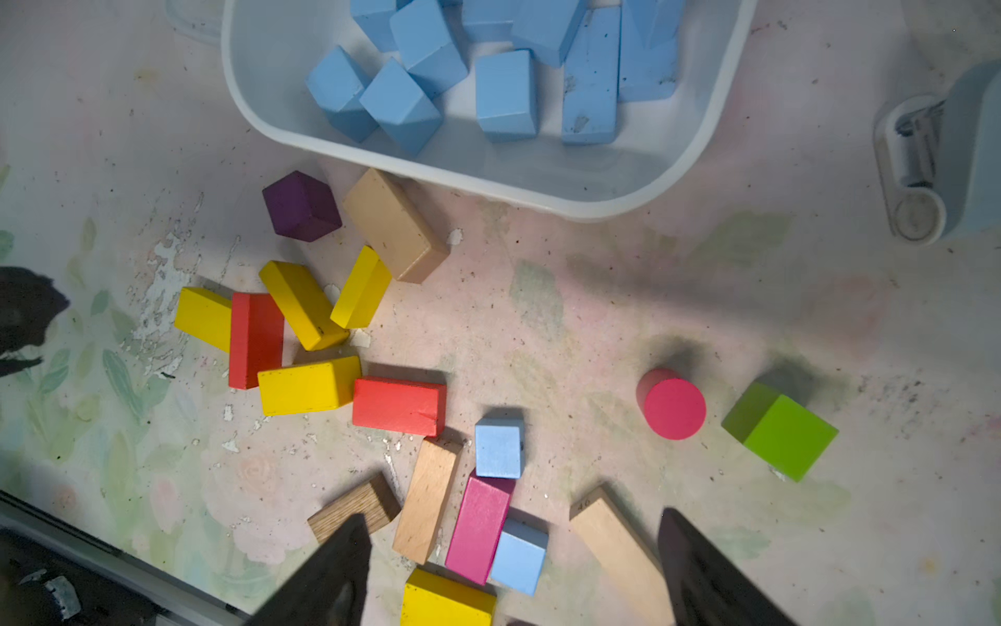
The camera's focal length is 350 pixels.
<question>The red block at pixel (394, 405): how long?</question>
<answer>62 millimeters</answer>
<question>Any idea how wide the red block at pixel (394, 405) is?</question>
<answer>31 millimeters</answer>
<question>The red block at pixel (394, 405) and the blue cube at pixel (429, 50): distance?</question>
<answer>195 millimeters</answer>
